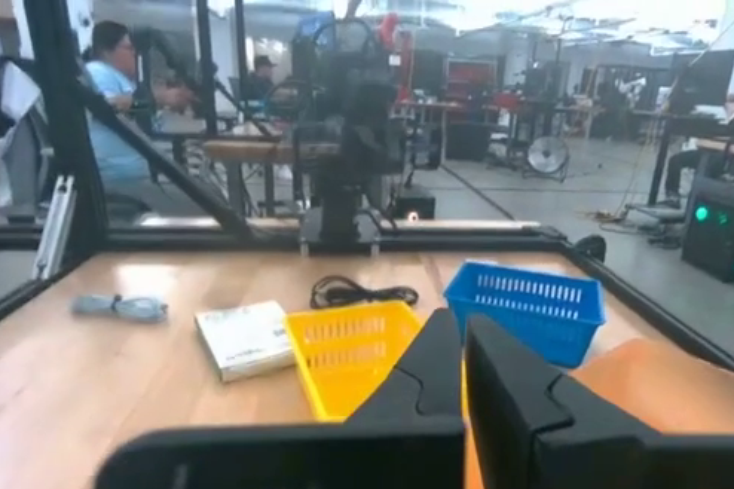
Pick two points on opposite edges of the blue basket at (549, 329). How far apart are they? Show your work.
Physical span ≈ 13.9 cm
Opposite edges: (449, 303), (598, 326)
Span in the image = √((598 - 449)² + (326 - 303)²) = 151 px
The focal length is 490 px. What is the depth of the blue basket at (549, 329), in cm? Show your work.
Distance = focal length × physical span / span in the image = 490 × 13.9 / 151 = 45.1 cm
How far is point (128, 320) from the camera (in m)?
0.506
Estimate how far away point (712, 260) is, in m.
3.373
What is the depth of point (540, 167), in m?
4.795
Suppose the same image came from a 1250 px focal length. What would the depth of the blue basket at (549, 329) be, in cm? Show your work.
Distance = focal length × physical span / span in the image = 1250 × 13.9 / 151 = 115.1 cm
